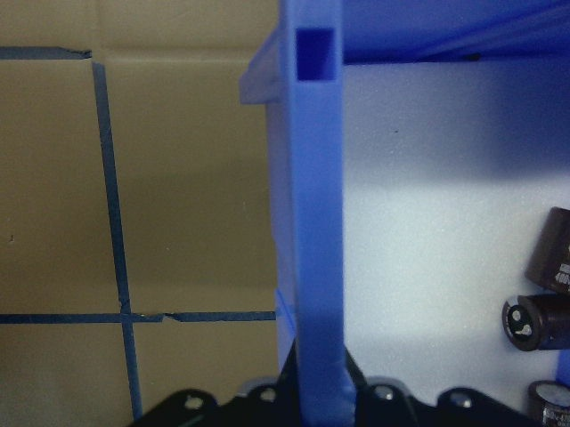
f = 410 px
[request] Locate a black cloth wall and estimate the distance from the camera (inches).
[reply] not found
